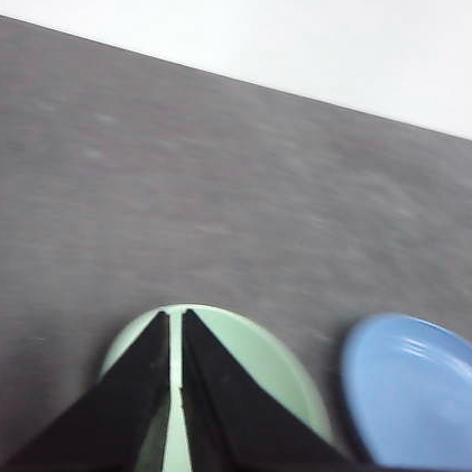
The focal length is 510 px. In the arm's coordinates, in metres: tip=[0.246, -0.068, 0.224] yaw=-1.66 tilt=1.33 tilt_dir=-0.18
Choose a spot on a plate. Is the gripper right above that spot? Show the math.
Plate: pixel (431, 399)
Going straight down, the gripper lands: below the picture
Gap right in the picture ≈ 0.293 m
Gap up in the picture ≈ 0.170 m
Picture right, in the arm's axes = (cos(yaw), sin(yaw)) = (cos(-1.66), sin(-1.66)) = (-0.089, -0.996)
Picture up, in the arm's axes = (-sin(yaw), cos(yaw)) = (0.996, -0.089)
Move = gap right · picture right + gap up · picture up = 0.293 · (-0.089, -0.996) + 0.170 · (0.996, -0.089) = (0.143, -0.307) m
Goal = tip + move = (0.246, -0.068) + (0.143, -0.307) = (0.389, -0.375) m
Distance to move = √(0.143² + (-0.307)²) = 0.339 m
Lined up (within 0.02 m)? 0.339 ≥ 0.02, so no
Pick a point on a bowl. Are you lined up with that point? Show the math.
Bowl: pixel (270, 364)
Going straight down, the gripper lands: below the picture
Gap right in the picture ≈ 0.121 m
Gap up in the picture ≈ 0.132 m
Picture right, in the arm's axes = (cos(yaw), sin(yaw)) = (cos(-1.66), sin(-1.66)) = (-0.089, -0.996)
Picture up, in the arm's axes = (-sin(yaw), cos(yaw)) = (0.996, -0.089)
Move = gap right · picture right + gap up · picture up = 0.121 · (-0.089, -0.996) + 0.132 · (0.996, -0.089) = (0.121, -0.132) m
Goal = tip + move = (0.246, -0.068) + (0.121, -0.132) = (0.367, -0.200) m
Distance to move = √(0.121² + (-0.132)²) = 0.179 m
Lined up (within 0.02 m)? 0.179 ≥ 0.02, so no
